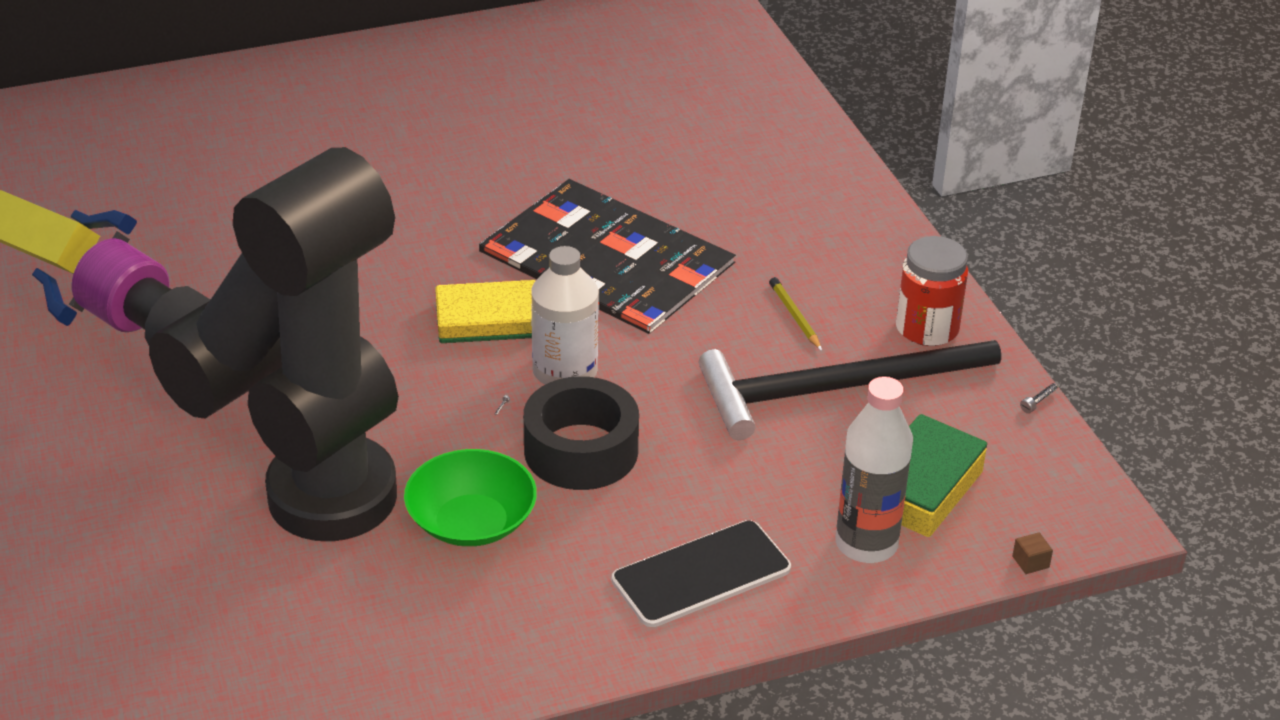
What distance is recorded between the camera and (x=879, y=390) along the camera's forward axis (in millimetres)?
1866

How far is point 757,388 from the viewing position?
211.8 cm

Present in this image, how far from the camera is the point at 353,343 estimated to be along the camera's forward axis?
6.129 ft

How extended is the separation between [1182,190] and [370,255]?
199.8 cm

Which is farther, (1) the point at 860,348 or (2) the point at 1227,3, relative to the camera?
(2) the point at 1227,3

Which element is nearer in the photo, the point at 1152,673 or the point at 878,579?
the point at 878,579

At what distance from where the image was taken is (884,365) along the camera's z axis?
2147 millimetres

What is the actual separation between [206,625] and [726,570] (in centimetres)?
46.7

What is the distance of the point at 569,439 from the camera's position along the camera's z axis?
201.5 centimetres

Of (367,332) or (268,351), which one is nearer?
(268,351)

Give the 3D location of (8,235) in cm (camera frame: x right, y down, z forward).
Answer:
(-63.4, -12.5, 214.4)

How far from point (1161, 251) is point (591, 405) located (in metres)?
1.89

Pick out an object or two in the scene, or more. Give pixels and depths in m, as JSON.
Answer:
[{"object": "jar", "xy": [932, 291], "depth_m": 2.157}, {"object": "bottle", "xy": [875, 476], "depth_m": 1.896}]

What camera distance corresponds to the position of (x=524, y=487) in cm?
199.6

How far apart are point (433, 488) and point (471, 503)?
0.126ft

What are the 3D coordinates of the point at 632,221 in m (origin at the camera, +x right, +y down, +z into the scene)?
(-0.008, -0.152, 2.349)

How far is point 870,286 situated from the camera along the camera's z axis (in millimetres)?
2285

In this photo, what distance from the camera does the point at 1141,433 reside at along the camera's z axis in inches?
131.17
